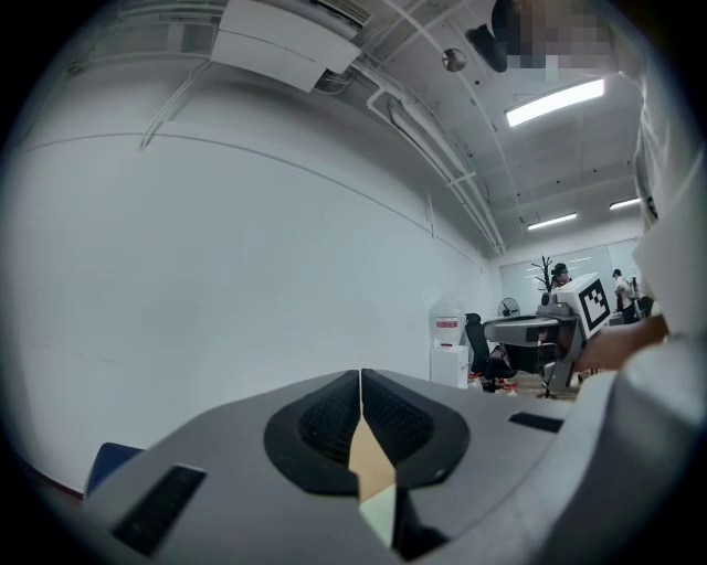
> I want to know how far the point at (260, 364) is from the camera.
approx. 65.6 centimetres
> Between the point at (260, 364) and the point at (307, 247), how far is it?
approx. 64.3 centimetres
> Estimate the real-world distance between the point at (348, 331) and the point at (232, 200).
approx. 95.7 centimetres
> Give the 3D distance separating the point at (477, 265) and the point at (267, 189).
approx. 393.7 centimetres
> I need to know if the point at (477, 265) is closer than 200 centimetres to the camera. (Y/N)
N
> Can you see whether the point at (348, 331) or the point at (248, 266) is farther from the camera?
the point at (348, 331)
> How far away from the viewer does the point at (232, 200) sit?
approx. 67.0 centimetres
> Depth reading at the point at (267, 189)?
approx. 79.1 centimetres
